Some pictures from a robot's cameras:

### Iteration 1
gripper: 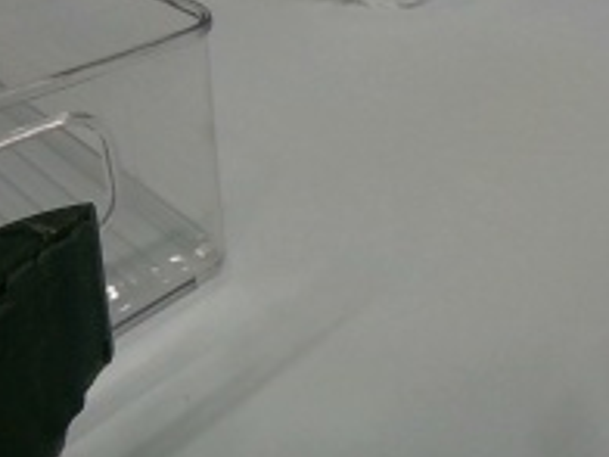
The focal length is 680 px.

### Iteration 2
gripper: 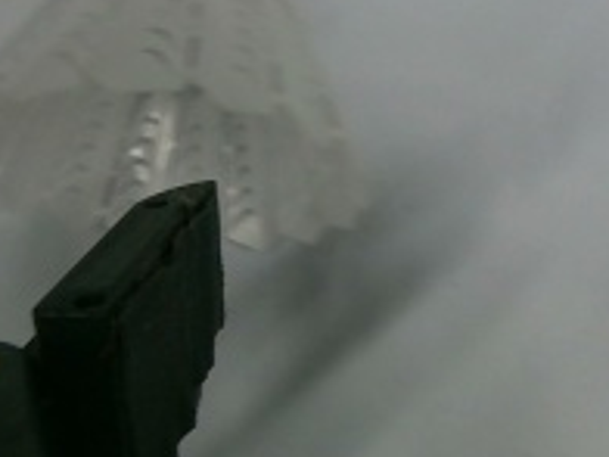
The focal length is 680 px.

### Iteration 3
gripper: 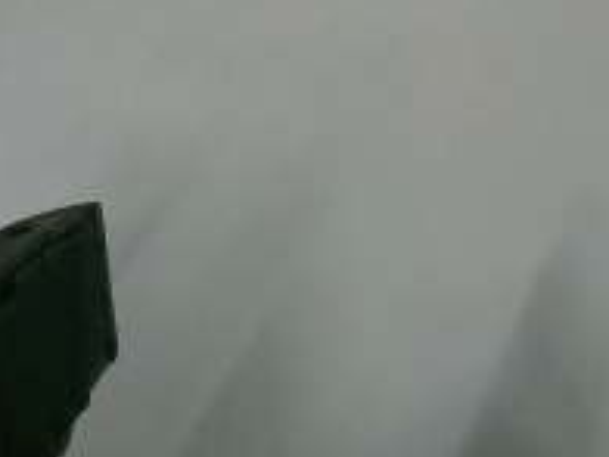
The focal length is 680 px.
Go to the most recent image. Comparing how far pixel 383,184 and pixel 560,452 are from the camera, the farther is pixel 383,184.
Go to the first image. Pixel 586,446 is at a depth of 6.3 inches.
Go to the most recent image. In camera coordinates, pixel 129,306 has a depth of 5.2 inches.
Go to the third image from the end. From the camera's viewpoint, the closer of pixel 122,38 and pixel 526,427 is pixel 526,427.
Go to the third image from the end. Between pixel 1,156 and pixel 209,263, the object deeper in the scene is pixel 209,263.
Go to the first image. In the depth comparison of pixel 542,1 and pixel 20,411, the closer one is pixel 20,411.
